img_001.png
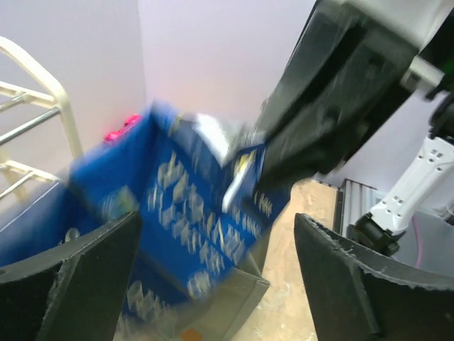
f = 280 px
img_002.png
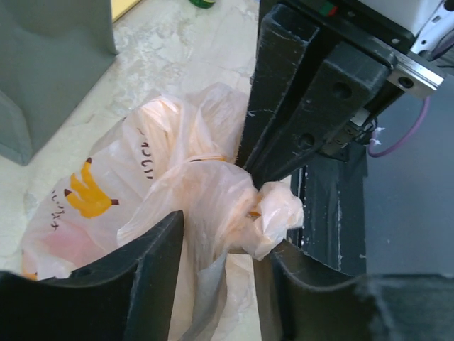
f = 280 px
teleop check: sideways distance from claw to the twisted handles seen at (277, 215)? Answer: 2.6 cm right
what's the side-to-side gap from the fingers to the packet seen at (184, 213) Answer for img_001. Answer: 1.8 cm left
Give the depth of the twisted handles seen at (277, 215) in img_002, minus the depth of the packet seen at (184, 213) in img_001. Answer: -4.7 cm
